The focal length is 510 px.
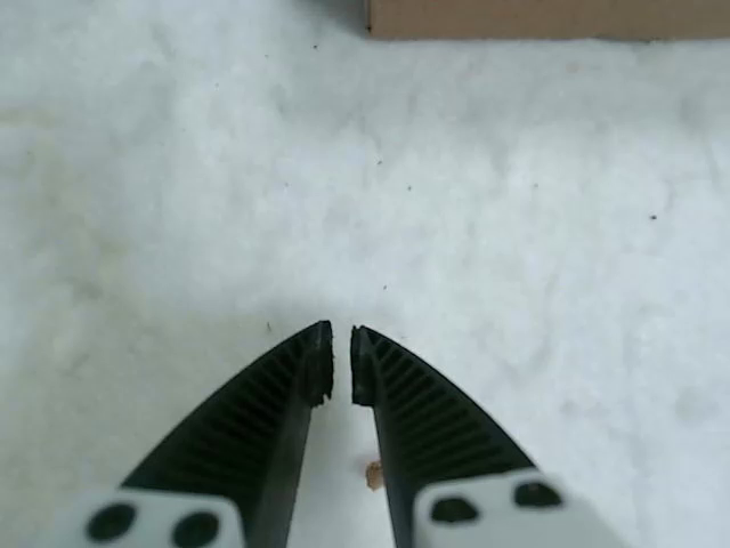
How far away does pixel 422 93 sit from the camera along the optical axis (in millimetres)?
144

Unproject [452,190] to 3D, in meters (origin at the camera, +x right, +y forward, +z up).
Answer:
(0.021, 0.141, 0.023)

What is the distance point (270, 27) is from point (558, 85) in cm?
8.3

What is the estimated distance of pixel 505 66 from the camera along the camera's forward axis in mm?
144

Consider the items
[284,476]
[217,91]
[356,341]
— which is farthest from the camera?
[217,91]

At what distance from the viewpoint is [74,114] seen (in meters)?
0.15

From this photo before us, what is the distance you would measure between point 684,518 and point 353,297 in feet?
0.33

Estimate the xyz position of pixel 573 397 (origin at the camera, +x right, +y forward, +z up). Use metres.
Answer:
(0.051, 0.134, -0.032)

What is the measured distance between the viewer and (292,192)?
0.14m

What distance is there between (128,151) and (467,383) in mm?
113

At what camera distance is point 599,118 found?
0.465ft

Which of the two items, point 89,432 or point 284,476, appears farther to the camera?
point 89,432

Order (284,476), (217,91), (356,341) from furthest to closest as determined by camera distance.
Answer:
1. (217,91)
2. (356,341)
3. (284,476)

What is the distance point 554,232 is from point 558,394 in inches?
1.68

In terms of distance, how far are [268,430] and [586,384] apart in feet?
0.28

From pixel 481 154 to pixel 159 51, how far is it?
97mm

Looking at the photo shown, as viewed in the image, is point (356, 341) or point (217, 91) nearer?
point (356, 341)

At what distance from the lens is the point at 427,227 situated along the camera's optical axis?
0.460 feet

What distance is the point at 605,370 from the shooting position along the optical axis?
0.440 ft

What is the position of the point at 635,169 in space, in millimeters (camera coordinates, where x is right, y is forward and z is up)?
(70, 140, 28)

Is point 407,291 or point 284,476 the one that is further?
point 407,291

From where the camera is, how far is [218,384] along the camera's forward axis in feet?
0.45

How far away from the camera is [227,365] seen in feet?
0.45
